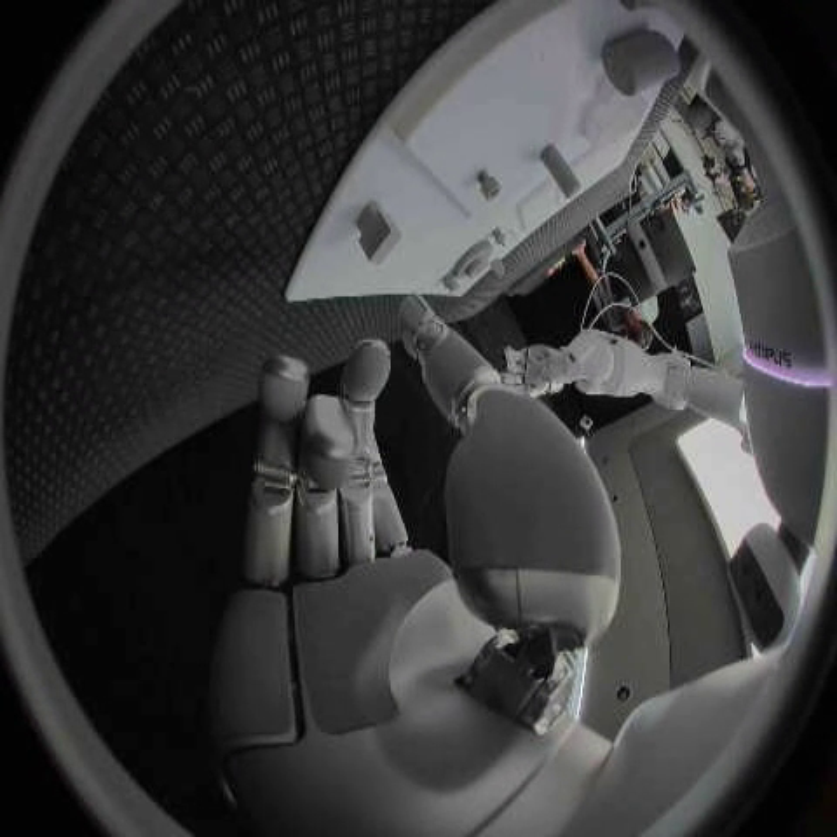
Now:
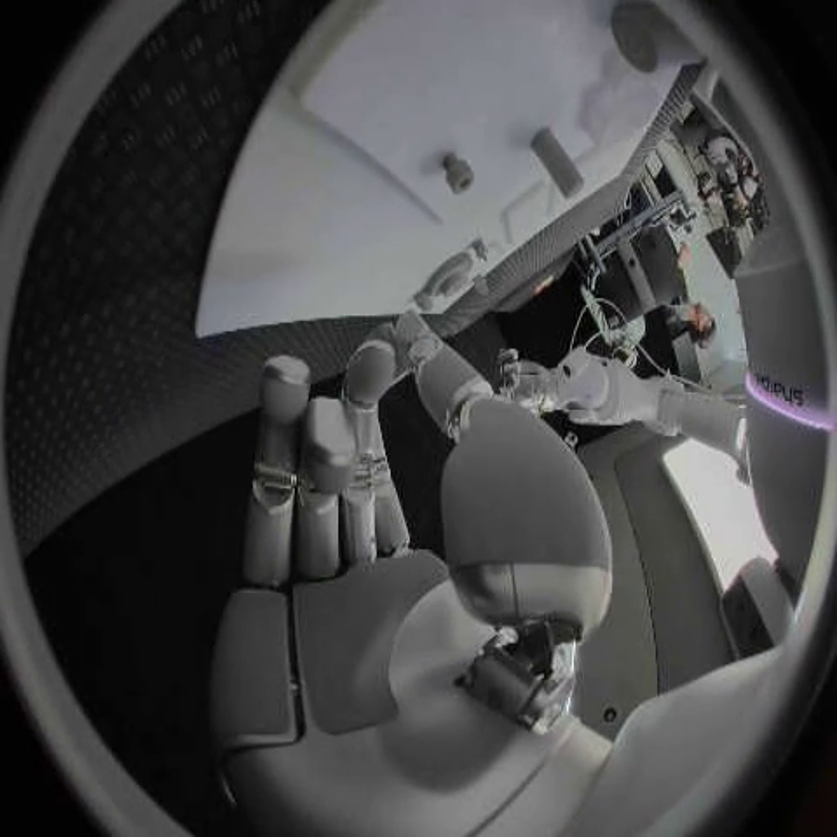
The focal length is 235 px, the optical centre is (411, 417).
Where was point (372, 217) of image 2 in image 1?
[423, 214]
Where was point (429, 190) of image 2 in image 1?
[466, 195]
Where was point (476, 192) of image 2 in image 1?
[501, 196]
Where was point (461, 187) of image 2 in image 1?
[491, 195]
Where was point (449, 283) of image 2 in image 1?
[472, 266]
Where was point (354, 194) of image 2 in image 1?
[415, 198]
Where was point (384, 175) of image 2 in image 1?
[436, 185]
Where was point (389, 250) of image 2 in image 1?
[430, 239]
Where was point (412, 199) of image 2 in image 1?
[451, 201]
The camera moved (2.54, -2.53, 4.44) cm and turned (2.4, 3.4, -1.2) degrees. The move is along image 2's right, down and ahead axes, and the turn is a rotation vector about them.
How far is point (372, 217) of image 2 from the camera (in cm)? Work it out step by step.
In image 1: (423, 214)
Lens distortion: too large to triangulate
Depth by eye ≈ 11.8 cm
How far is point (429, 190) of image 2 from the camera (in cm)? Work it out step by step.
In image 1: (466, 195)
Lens distortion: too large to triangulate
Depth by eye ≈ 10.4 cm
